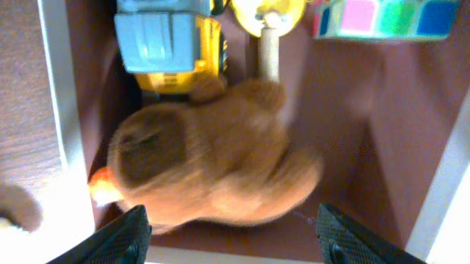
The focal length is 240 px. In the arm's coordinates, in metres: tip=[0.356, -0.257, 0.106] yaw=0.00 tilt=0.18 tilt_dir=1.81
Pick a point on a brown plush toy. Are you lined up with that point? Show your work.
Brown plush toy: at (204, 164)
Going straight down, the gripper lands at: (236, 187)
Gap right in the image ≈ -0.016 m
Gap up in the image ≈ 0.011 m
Image right, in the arm's axes = (cos(yaw), sin(yaw)) = (cos(0.00), sin(0.00)) = (1.000, 0.000)
Image up, in the arm's axes = (-sin(yaw), cos(yaw)) = (0.000, 1.000)
Move = gap right · image right + gap up · image up = -0.016 · (1.000, 0.000) + 0.011 · (0.000, 1.000) = (-0.016, 0.011) m
Goal = tip + move = (0.356, -0.257) + (-0.016, 0.011) = (0.340, -0.246) m
Distance to move = √((-0.016)² + 0.011²) = 0.019 m
Lined up (within 0.02 m)? 0.019 < 0.02, so yes
